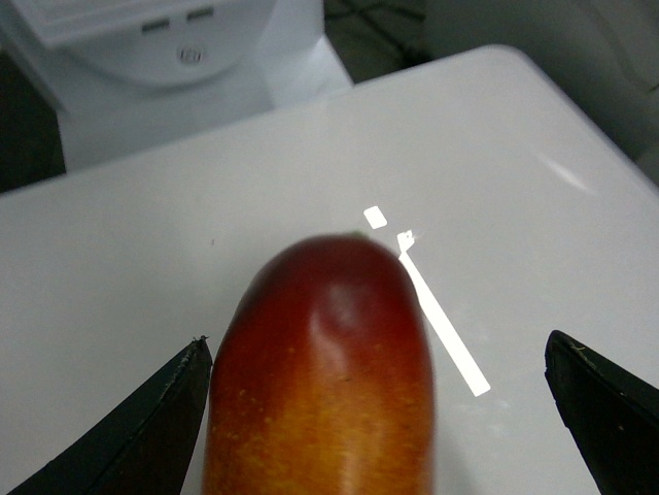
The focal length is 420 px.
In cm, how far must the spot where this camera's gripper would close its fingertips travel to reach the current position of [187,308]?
9.3

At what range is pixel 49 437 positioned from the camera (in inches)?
5.50

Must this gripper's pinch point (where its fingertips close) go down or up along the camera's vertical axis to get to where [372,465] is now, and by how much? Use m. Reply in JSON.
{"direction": "down", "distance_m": 0.020}

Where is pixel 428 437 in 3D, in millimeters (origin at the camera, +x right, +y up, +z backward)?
(20, -42, -95)

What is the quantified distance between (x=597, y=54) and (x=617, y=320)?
0.419 ft

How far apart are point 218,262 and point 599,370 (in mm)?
138

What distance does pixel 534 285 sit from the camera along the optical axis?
168mm

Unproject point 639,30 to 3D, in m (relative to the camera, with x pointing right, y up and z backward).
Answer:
(0.134, 0.101, -0.185)

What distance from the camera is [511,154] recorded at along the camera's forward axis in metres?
0.201

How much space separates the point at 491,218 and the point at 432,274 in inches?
1.60

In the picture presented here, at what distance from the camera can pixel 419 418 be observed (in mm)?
92

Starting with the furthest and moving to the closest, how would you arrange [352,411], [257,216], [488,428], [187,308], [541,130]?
1. [541,130]
2. [257,216]
3. [187,308]
4. [488,428]
5. [352,411]

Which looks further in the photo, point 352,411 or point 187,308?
point 187,308

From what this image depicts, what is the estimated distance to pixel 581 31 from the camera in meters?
0.201

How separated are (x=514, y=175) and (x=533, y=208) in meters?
0.019

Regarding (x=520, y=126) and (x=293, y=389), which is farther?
(x=520, y=126)

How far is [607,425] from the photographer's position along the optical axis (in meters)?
0.079

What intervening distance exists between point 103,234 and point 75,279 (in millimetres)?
23

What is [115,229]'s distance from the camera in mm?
181

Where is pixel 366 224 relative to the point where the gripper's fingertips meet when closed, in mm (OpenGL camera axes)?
(2, 37, -81)

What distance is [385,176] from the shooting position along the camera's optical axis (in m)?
0.194

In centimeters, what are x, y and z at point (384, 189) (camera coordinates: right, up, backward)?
(2.0, 3.1, -19.0)

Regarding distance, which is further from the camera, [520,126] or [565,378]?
[520,126]

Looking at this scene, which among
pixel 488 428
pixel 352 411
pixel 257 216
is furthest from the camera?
pixel 257 216

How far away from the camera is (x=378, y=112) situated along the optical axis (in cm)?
21.3

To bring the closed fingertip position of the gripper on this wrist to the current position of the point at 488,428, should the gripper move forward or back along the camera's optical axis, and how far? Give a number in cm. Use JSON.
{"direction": "forward", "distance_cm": 3.9}

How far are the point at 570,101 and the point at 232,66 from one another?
18.4 centimetres
